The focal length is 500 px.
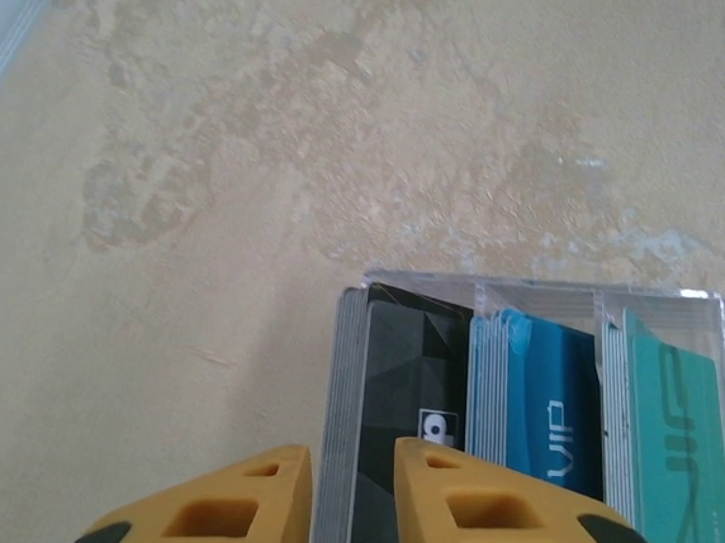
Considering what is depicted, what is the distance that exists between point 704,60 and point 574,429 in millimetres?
169

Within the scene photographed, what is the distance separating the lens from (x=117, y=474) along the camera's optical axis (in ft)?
0.72

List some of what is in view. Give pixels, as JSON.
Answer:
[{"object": "clear box", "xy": [540, 286]}]

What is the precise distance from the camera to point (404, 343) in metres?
0.14

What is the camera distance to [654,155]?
202 millimetres

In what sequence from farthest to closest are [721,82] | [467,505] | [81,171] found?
[81,171] > [721,82] > [467,505]

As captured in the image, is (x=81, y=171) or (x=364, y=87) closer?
(x=364, y=87)

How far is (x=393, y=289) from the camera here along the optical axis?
0.14m

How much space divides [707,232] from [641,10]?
0.11 metres

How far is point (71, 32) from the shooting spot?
1.049ft

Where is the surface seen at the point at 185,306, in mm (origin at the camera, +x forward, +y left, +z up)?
(235, 85, -17)

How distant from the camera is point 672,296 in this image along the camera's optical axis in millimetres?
184

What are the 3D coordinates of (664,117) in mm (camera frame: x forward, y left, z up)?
(205, -123, 63)

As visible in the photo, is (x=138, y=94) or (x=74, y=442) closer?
(x=74, y=442)

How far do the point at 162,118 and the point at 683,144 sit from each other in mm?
255

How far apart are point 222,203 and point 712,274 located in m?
0.21

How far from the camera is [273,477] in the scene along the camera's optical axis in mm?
75

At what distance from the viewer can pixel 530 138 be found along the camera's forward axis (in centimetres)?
21.7
